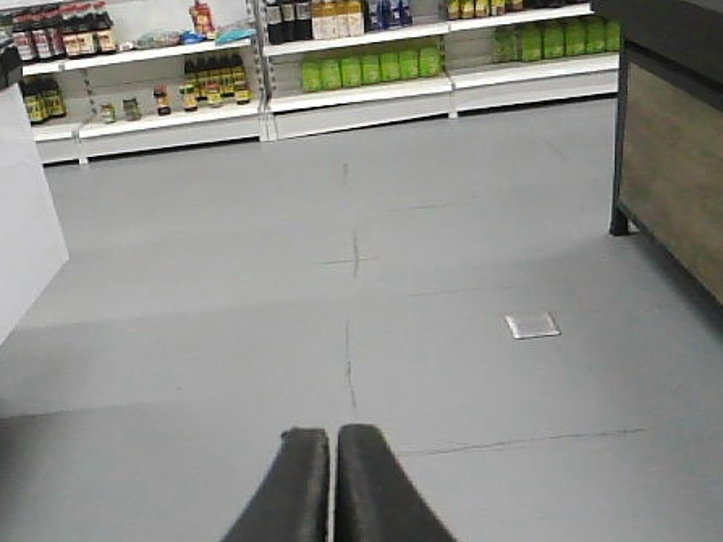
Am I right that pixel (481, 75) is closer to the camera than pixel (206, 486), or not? No
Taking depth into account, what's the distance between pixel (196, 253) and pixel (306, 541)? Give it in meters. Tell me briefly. About 2.69 m, straight-line.
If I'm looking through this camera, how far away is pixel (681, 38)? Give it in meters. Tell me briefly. Estimated at 1.69 m.
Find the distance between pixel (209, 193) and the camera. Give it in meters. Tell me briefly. Maybe 3.30 m.
